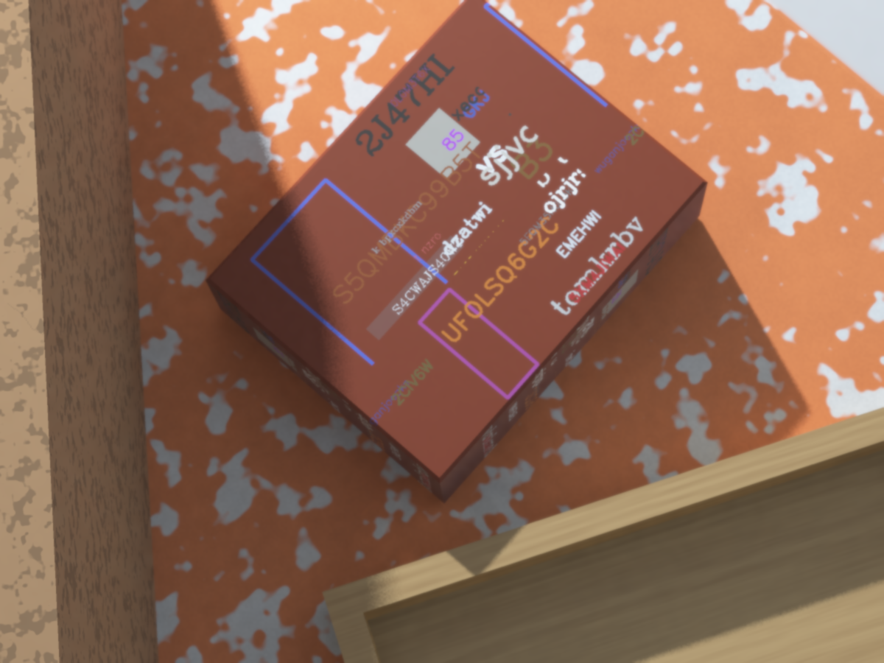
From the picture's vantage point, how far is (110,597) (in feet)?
1.580

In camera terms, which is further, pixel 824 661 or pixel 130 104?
pixel 130 104

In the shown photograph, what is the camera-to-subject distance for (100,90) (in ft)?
1.735

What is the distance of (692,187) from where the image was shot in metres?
0.531

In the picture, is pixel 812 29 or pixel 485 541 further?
pixel 812 29

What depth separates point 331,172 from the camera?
53.5 centimetres

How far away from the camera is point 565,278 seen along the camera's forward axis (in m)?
0.527

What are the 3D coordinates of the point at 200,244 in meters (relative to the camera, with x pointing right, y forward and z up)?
(-0.056, 0.561, 0.020)

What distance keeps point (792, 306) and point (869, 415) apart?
0.119ft

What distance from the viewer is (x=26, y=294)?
1.428 ft

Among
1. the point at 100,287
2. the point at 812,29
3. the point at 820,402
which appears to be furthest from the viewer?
the point at 812,29

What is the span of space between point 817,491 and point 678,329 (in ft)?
0.158

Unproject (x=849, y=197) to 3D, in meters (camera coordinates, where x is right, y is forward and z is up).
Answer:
(0.093, 0.558, 0.031)

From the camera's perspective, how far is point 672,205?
0.530m

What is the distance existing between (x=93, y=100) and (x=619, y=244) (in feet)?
0.384

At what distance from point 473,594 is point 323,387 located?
0.185 feet

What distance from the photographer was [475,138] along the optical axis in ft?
1.756

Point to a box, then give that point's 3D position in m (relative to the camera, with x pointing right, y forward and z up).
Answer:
(458,244), at (0.004, 0.530, 0.019)
